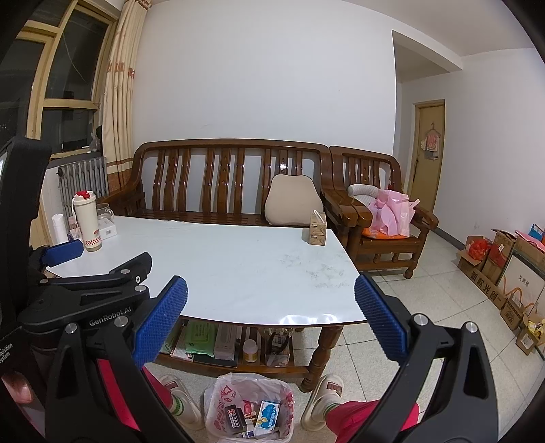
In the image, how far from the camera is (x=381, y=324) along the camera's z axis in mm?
83

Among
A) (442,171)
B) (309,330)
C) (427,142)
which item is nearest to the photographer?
(309,330)

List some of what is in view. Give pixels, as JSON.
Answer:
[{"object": "trash bin", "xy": [218, 406]}]

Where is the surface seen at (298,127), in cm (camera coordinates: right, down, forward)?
(20.7, -74.0, 158.8)

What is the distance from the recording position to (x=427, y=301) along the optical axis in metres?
1.056

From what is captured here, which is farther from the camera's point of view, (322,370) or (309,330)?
(309,330)

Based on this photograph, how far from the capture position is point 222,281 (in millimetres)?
480

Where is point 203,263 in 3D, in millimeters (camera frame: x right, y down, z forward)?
(-191, 123, 542)

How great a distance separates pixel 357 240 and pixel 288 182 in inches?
26.06

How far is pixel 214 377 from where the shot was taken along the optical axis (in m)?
0.635

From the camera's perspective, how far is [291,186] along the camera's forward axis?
1.500 metres

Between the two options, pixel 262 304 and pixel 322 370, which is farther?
pixel 322 370

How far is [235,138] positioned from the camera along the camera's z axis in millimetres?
1585

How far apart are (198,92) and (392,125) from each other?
1756 millimetres

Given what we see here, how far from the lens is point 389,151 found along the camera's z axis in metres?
1.663

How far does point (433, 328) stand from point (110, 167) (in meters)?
1.836

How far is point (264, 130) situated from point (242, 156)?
0.280 metres

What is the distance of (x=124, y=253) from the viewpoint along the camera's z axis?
52.9cm
